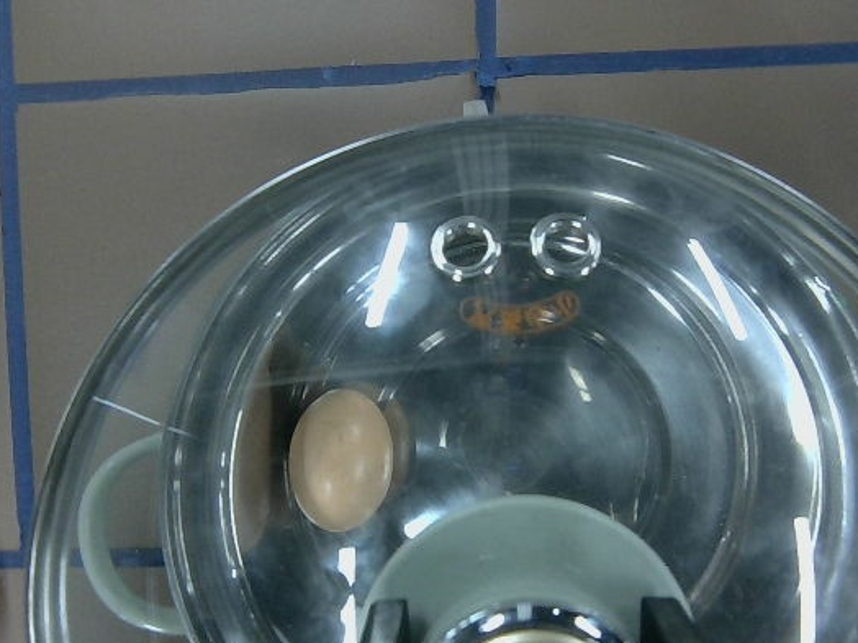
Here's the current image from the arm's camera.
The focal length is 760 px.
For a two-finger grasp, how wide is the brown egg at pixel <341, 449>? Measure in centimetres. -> Looks like 3.8 centimetres.
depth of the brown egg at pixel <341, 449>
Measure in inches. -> It's about 11.0 inches away.
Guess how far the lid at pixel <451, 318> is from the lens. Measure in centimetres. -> The camera is 27.3 centimetres from the lid at pixel <451, 318>.
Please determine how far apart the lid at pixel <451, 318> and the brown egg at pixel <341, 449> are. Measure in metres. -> roughly 0.063 metres
